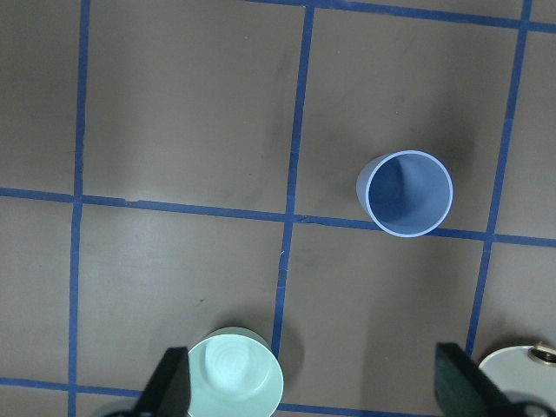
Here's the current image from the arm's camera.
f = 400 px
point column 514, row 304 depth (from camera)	48 cm.
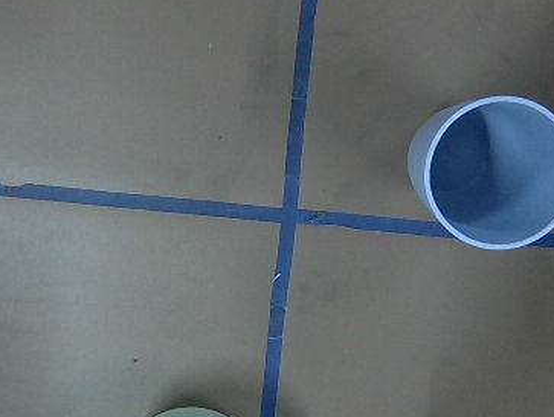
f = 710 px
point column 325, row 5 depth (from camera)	44 cm.
